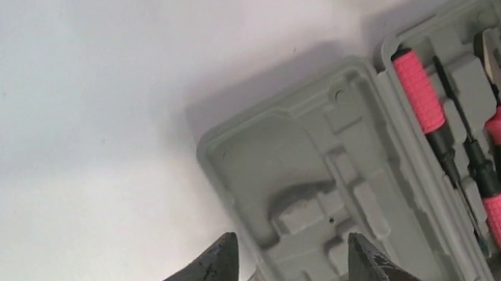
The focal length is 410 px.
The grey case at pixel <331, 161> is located thirteen centimetres from the end effector's fingertips.
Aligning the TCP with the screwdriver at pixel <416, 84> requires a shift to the right.
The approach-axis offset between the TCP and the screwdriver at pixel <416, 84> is fourteen centimetres.
